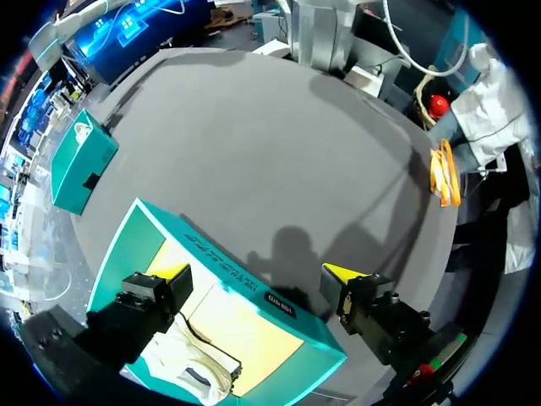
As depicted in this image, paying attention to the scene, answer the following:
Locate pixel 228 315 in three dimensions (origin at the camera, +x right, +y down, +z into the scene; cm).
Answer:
(-6.8, 22.2, 29.1)

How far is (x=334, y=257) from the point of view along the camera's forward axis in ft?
1.02

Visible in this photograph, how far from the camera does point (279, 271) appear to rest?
1.029 feet

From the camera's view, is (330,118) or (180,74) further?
(180,74)

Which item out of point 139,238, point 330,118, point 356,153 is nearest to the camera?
point 139,238

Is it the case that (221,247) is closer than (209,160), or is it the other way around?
(221,247)

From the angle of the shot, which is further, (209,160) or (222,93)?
(222,93)

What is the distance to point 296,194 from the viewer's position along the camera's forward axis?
0.35 meters

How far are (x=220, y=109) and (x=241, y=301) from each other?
1.513ft

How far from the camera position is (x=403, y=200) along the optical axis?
327 mm

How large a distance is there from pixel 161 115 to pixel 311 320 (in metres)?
0.67

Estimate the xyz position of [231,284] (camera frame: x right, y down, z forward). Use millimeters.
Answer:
(-39, 100, 195)

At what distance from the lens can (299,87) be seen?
1.455ft

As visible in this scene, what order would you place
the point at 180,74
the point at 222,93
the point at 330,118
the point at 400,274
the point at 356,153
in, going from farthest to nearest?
the point at 180,74 > the point at 222,93 > the point at 330,118 > the point at 356,153 > the point at 400,274

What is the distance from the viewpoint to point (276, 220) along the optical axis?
1.121 ft

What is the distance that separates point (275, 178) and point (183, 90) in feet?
1.57

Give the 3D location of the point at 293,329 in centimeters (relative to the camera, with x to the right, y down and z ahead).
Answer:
(3.4, 14.5, 16.3)

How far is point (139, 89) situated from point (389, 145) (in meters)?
1.00

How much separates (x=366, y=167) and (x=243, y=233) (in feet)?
1.01

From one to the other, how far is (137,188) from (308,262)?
1.499ft

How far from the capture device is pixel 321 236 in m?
0.33

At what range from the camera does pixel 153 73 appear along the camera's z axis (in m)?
0.59

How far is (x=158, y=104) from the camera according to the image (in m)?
0.49
